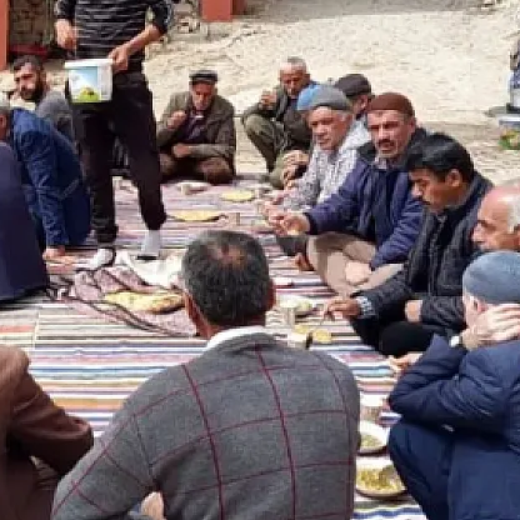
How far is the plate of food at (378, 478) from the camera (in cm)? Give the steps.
Edge pixels: (355, 488), (406, 488)
Real span: about 16.7 cm
Apparent span = 406 - 355 = 51 px
Focal length: about 1090 px
Distance from the camera = focal length * real span / apparent span = 1090 * 16.7 / 51 = 356.9 cm
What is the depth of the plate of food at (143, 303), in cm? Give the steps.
Edge pixels: (103, 300), (182, 300)
Real span: about 38.3 cm
Apparent span = 182 - 103 = 79 px
Distance from the camera = focal length * real span / apparent span = 1090 * 38.3 / 79 = 528.4 cm
